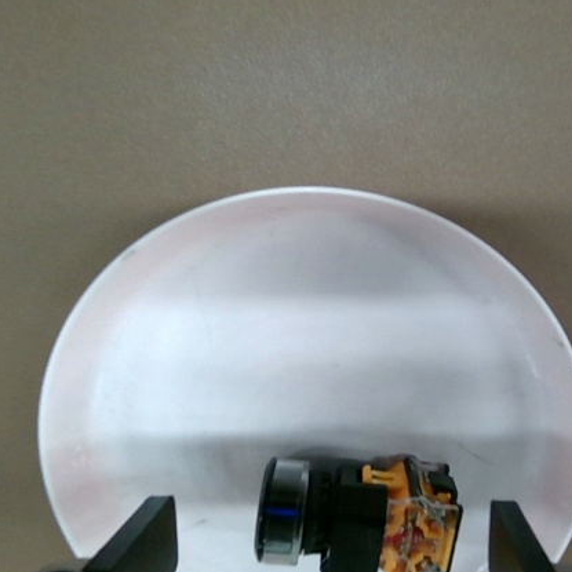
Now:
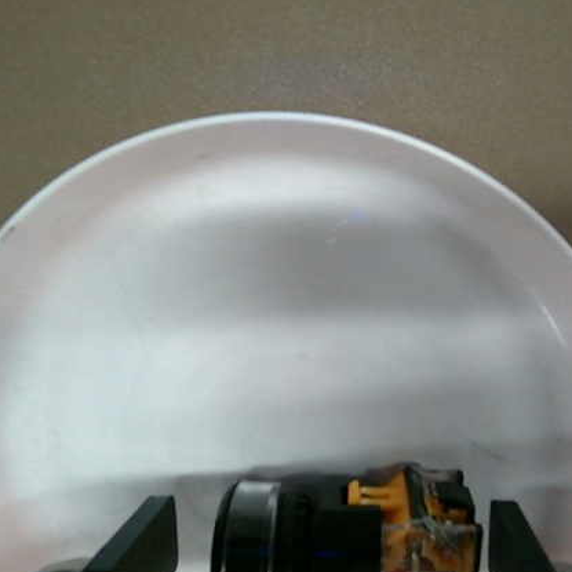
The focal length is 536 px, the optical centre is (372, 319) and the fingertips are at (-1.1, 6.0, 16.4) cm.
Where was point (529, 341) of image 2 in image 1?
[511, 369]
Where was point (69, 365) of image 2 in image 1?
[148, 355]
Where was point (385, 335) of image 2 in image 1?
[400, 353]
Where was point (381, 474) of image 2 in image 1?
[386, 462]
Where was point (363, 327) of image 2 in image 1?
[384, 346]
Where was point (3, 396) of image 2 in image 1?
[94, 374]
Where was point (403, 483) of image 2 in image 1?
[403, 470]
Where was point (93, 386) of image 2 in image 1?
[164, 372]
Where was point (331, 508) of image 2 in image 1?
[349, 484]
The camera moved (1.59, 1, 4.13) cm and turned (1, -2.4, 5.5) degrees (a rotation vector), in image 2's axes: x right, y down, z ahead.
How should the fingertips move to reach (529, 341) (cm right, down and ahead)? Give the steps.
Match in image 1: (511, 369)
Lens distortion: small
Without the rotation = (511, 369) rotated by (-1, 2.4, -5.5) degrees = (540, 364)
Parallax in y = 364 - 341 = 23 px
Pixels from centre = 364 - 319 = 45 px
Depth = (focal length × move down - pixels from centre × move ahead) / parallax = (536 × 1 - 45 × 4.13) / 23 = (536 - 185.85) / 23 = 350.15 / 23 = 15.2 cm
Right of the camera = (x - centre x) × depth / focal length = (529 - 372) × 15.2 / 536 = 4.5 cm
Down from the camera = (y - centre y) × depth / focal length = (341 - 319) × 15.2 / 536 = 0.6 cm
From the fingertips = (right, down, depth) - fingertips = (4.5, 0.6, 15.2) - (-1.1, 6.0, 16.4) = (5.6, -5.4, -1.2) cm
Between the fingers? no
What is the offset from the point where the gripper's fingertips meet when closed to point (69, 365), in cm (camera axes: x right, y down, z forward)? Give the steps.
Match in image 1: (148, 355)
Lens distortion: small
Without the rotation = (148, 355) rotated by (-1, 2.4, -5.5) degrees = (178, 384)
Parallax in x = 178 - 69 = 109 px
Pixels from centre = 178 - 372 = -194 px
Depth = (focal length × move right - pixels from centre × move ahead) / parallax = (536 × 1.59 - (-194) × 4.13) / 109 = (852.24 - (-801.22)) / 109 = 1653.46 / 109 = 15.2 cm
Right of the camera = (x - centre x) × depth / focal length = (69 - 372) × 15.2 / 536 = -8.6 cm
Down from the camera = (y - centre y) × depth / focal length = (365 - 319) × 15.2 / 536 = 1.3 cm
From the fingertips = (right, down, depth) - fingertips = (-8.6, 1.3, 15.2) - (-1.1, 6.0, 16.4) = (-7.5, -4.7, -1.2) cm
Between the fingers? no
